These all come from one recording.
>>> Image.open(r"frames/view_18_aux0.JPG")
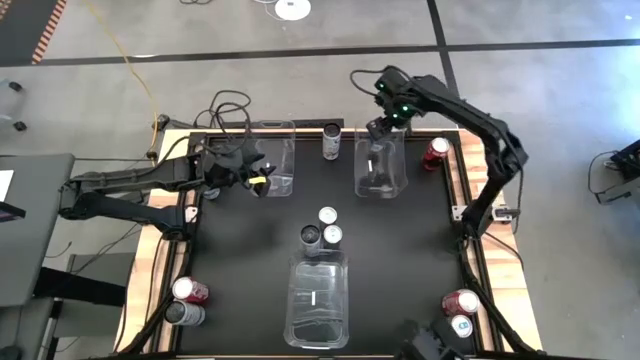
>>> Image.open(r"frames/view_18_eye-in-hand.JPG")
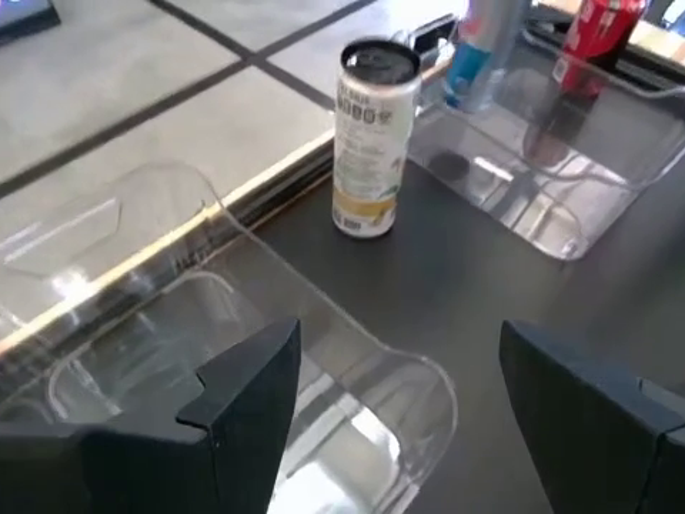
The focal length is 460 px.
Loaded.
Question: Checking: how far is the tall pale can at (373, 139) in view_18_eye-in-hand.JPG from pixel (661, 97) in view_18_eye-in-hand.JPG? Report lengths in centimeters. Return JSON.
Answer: {"value_cm": 45.6}

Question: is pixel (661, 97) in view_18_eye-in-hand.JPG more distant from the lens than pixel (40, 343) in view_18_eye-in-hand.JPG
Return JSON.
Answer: {"value": true}

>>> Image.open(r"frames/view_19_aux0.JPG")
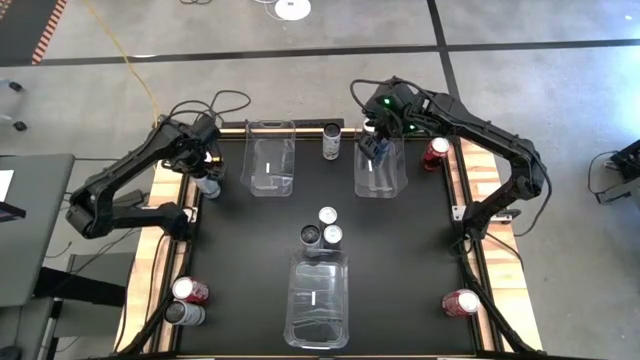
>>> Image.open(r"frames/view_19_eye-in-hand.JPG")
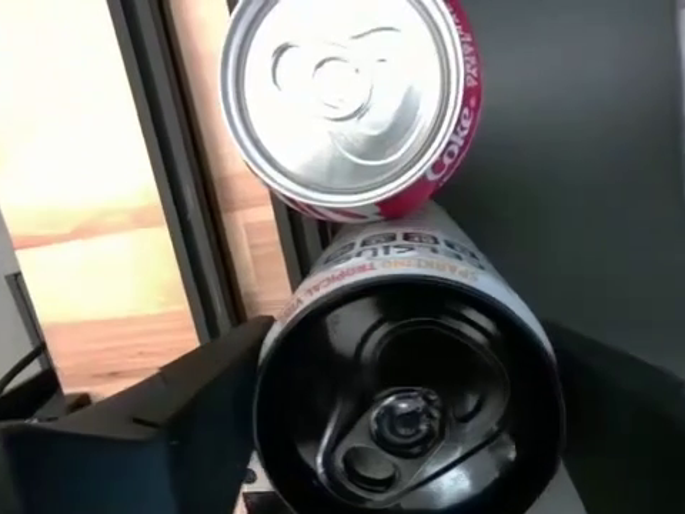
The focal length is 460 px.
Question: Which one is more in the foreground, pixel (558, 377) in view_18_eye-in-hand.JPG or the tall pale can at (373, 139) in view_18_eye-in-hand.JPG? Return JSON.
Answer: {"value": "pixel (558, 377) in view_18_eye-in-hand.JPG"}

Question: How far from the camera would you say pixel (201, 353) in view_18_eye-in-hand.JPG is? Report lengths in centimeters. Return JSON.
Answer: {"value_cm": 34.8}

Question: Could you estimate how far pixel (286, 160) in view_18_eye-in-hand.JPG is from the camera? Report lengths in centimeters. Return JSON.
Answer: {"value_cm": 45.2}

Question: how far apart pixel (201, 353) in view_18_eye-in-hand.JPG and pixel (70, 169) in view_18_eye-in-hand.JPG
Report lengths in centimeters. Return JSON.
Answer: {"value_cm": 159.6}

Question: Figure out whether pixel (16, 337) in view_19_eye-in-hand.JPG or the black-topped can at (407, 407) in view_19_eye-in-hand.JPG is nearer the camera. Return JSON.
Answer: {"value": "black-topped can at (407, 407) in view_19_eye-in-hand.JPG"}

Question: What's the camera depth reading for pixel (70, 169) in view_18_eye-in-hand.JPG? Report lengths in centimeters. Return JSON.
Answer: {"value_cm": 164.7}

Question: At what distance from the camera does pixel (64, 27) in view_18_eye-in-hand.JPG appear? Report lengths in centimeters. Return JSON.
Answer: {"value_cm": 219.1}

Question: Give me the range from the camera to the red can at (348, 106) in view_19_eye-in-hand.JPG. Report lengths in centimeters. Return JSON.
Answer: {"value_cm": 9.8}

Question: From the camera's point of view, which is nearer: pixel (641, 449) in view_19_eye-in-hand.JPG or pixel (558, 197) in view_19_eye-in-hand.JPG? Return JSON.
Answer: {"value": "pixel (641, 449) in view_19_eye-in-hand.JPG"}

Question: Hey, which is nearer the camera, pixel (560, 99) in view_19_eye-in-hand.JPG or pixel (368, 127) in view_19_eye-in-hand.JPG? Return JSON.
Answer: {"value": "pixel (368, 127) in view_19_eye-in-hand.JPG"}

